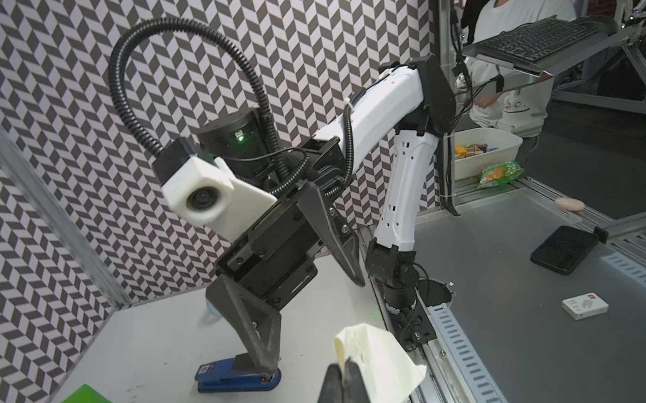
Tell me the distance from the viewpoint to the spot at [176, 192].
I'd estimate 0.174 meters.
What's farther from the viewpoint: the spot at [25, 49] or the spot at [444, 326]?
The spot at [25, 49], I'd say.
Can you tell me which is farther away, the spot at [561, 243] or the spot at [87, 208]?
The spot at [87, 208] is further.
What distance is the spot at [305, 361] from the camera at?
About 0.504 meters.
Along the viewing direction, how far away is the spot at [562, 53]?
It's about 0.510 meters away.
